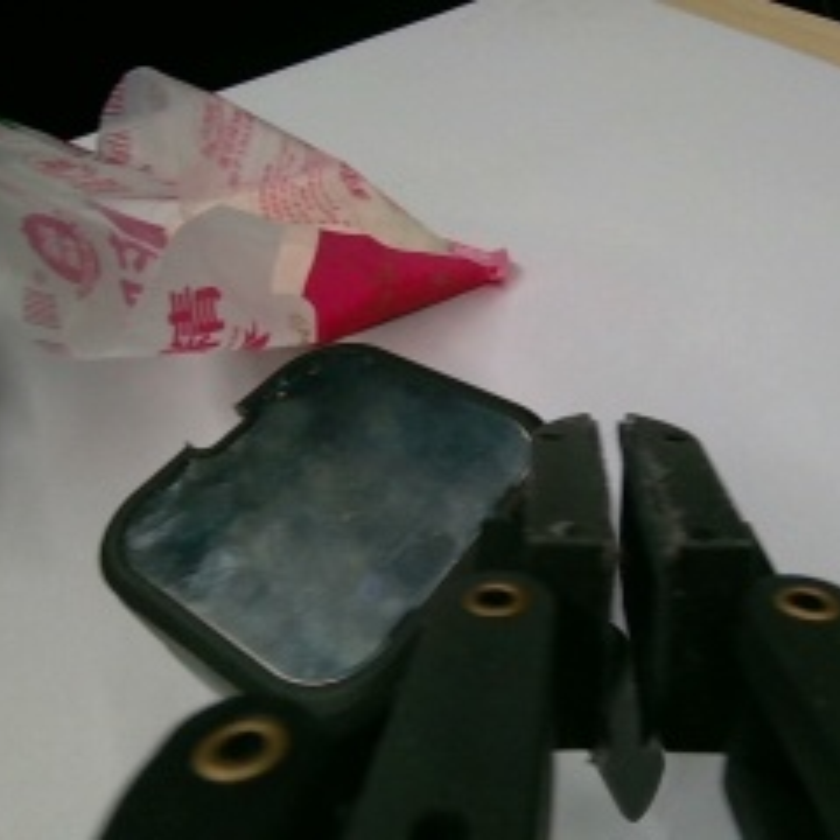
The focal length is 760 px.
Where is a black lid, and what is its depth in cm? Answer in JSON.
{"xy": [316, 526], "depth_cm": 13.9}
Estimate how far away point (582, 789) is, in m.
0.19
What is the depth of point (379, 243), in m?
0.28
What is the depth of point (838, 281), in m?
0.30
